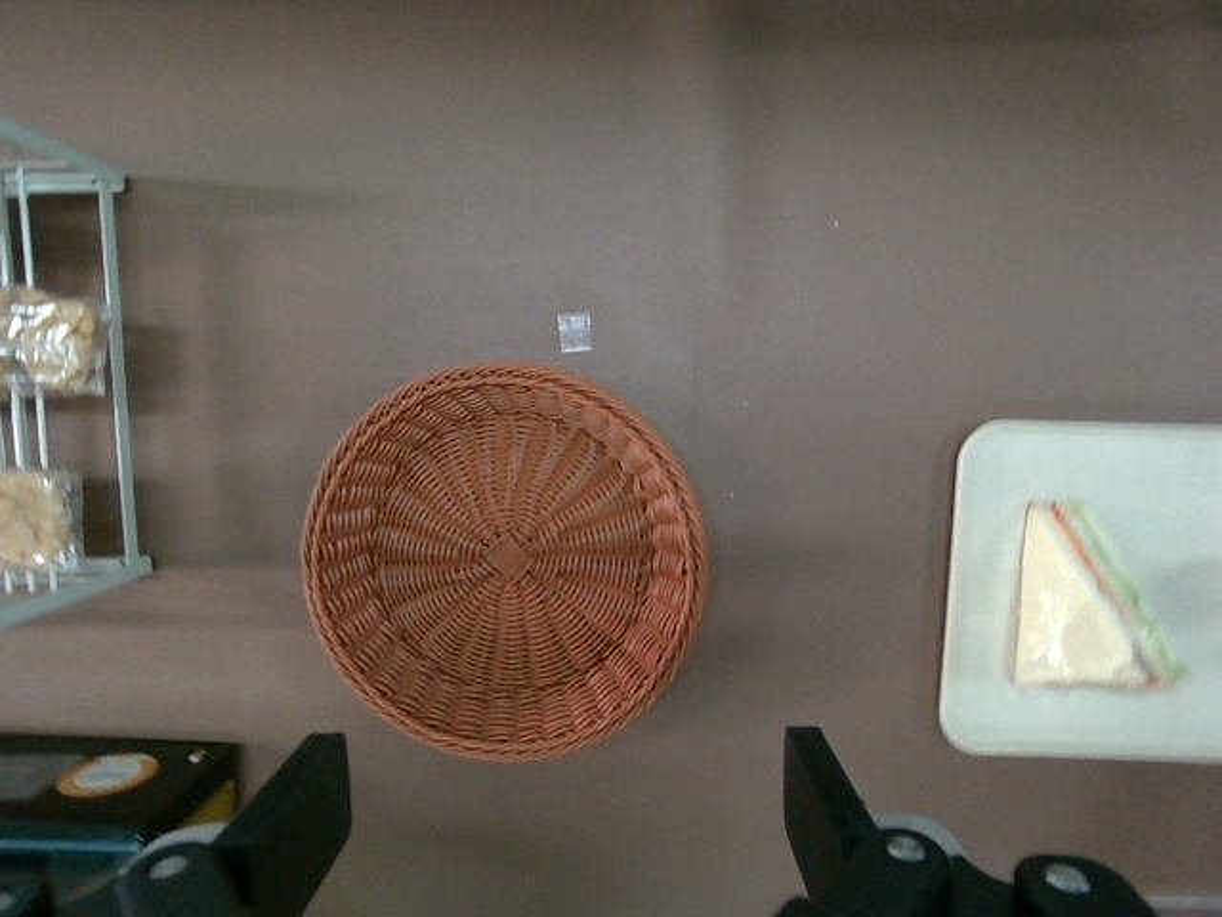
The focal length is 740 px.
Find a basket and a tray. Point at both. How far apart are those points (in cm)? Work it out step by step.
Basket: pixel (506, 553), depth ≈ 57.7 cm
Tray: pixel (1148, 478), depth ≈ 57.3 cm
Offset across the image ≈ 50.3 cm
Depth offset = 57.7 - 57.3 = 0.4 cm
Distance = √(offset across the image² + depth offset²) = √(50.3² + 0.4²) = 50.3 cm
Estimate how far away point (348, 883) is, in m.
0.619
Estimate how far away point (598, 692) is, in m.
0.567
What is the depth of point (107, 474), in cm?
59.3
